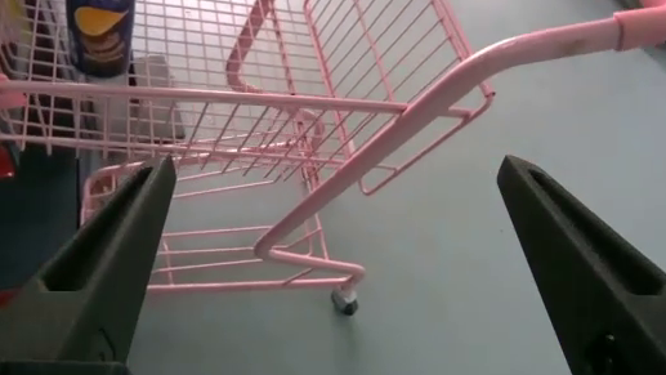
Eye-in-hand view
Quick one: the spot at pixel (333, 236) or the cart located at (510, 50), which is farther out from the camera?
The spot at pixel (333, 236)
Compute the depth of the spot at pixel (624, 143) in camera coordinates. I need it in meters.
Approximately 1.874 meters
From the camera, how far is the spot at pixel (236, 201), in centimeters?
Approximately 114.0 centimeters
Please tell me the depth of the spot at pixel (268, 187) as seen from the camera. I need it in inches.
Approximately 47.0 inches
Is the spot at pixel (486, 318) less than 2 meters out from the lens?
Yep
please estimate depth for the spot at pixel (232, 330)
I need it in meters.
Approximately 1.003 meters
